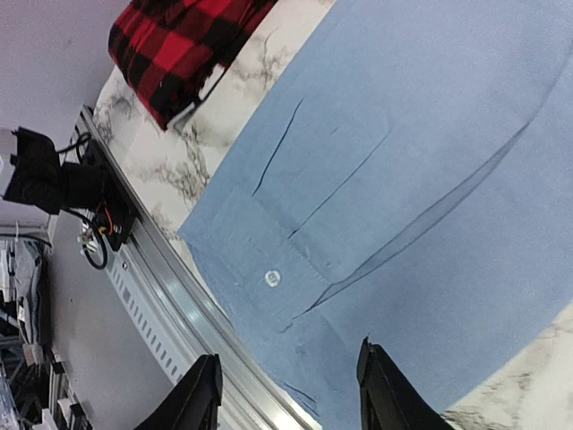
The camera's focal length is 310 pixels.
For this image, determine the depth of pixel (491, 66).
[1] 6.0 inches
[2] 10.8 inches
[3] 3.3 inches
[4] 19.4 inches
1
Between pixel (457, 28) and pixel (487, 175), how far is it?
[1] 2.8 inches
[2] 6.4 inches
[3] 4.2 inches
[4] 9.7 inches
3
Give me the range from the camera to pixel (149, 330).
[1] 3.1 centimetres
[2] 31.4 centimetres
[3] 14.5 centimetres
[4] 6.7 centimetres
2
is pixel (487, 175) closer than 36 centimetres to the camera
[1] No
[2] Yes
2
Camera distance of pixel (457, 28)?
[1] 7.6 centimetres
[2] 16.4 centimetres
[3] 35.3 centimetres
2
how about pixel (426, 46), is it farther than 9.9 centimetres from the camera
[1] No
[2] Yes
2
